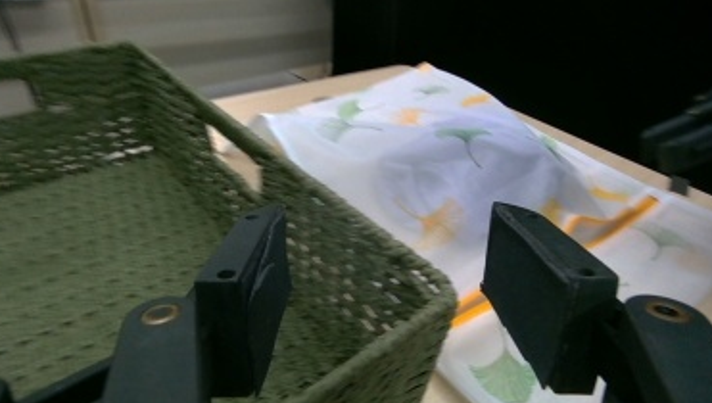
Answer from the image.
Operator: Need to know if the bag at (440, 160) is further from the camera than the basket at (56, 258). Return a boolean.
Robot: true
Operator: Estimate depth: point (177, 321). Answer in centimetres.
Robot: 6.3
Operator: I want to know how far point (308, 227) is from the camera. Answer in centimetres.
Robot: 23.5
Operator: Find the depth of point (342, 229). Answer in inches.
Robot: 8.2
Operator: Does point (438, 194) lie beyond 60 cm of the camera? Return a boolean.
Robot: false
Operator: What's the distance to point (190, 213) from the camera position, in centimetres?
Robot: 35.7
